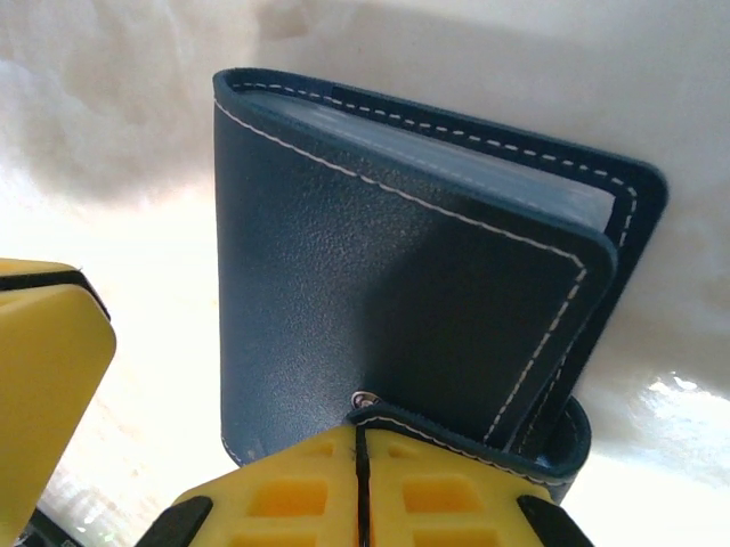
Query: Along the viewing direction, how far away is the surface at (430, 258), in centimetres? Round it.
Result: It's 7 cm away.
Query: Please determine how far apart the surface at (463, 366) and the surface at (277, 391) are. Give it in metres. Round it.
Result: roughly 0.05 m
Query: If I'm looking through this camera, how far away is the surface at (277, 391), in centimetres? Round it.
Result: Its depth is about 10 cm.
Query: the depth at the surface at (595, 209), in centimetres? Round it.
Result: Around 7 cm.
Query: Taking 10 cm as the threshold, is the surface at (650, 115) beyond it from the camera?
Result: No
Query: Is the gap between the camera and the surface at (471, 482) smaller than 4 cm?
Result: No
